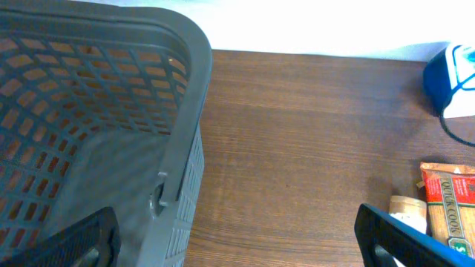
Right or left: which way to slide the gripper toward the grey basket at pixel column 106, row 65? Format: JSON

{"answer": "left"}

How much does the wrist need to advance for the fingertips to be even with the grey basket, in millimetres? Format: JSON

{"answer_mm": 237}

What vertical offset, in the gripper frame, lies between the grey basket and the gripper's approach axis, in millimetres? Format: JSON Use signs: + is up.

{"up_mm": 17}

